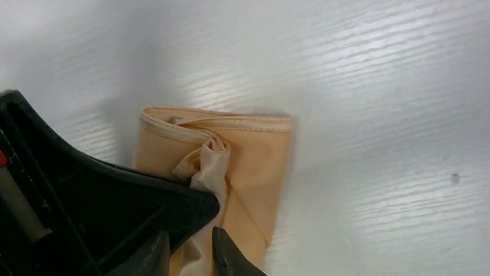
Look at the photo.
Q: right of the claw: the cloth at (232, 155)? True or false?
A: true
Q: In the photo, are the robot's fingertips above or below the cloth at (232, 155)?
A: The robot's fingertips appear below the cloth at (232, 155) in the photo.
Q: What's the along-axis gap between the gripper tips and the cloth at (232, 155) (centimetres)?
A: Something like 6 cm.
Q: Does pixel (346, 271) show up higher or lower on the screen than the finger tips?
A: In the frame, pixel (346, 271) appears lower than the finger tips.
